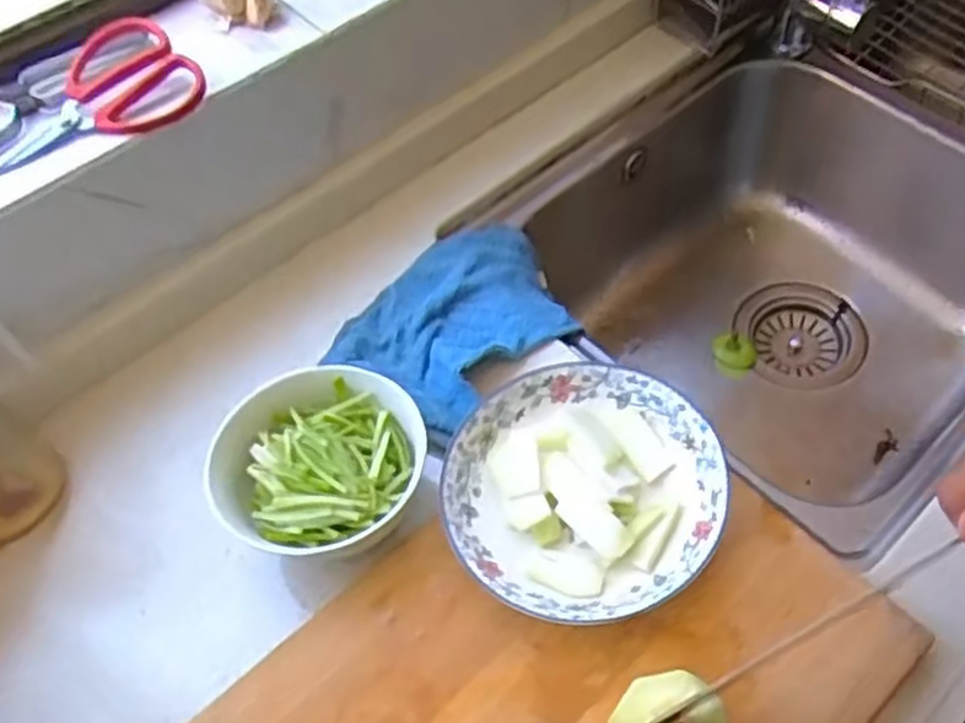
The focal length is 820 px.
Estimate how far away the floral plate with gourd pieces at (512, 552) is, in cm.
52.1
